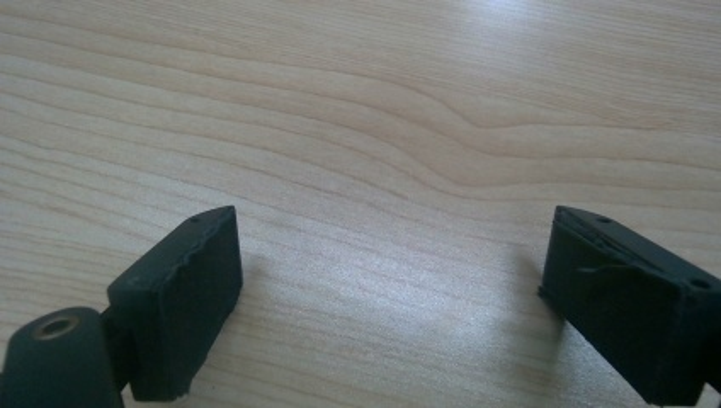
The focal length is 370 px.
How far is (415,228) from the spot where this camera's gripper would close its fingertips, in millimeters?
8

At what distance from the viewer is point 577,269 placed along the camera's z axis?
7.5 centimetres

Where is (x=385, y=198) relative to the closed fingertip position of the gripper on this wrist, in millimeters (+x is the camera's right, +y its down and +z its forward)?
(-1, -8, 2)

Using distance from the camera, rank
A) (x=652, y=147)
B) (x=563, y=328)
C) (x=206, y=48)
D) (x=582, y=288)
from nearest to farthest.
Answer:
(x=582, y=288) → (x=563, y=328) → (x=652, y=147) → (x=206, y=48)

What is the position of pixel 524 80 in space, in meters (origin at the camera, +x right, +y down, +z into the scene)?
(0.061, -0.046, 0.137)

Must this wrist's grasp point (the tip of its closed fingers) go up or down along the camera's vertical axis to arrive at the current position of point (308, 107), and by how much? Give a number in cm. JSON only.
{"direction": "up", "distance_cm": 4.1}

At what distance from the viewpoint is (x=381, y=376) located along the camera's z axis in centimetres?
9.1

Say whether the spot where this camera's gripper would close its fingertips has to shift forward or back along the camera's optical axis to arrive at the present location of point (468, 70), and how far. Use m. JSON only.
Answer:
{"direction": "forward", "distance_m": 0.027}

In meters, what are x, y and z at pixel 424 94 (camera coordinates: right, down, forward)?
(0.023, -0.040, 0.134)

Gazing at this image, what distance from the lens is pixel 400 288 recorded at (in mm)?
101

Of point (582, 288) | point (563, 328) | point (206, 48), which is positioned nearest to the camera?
point (582, 288)

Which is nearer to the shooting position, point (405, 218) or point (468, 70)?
point (405, 218)

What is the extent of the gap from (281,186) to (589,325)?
8.8cm

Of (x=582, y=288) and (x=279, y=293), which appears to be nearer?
(x=582, y=288)

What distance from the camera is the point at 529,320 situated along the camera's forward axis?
97 mm

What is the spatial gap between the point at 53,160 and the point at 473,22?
0.16m

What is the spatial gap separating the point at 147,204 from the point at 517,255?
0.367 ft

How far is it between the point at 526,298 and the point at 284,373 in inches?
2.60

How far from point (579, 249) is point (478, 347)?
3.6 cm

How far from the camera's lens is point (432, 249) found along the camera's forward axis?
106 mm

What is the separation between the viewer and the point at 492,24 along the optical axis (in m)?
0.15

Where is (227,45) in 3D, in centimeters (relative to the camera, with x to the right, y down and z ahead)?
(-5.3, -6.4, 14.8)

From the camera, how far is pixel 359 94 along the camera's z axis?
13.4cm

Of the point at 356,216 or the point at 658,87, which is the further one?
the point at 658,87

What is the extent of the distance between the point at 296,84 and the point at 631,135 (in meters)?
0.12

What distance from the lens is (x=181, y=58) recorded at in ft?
0.47

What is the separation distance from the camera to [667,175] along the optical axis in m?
0.12
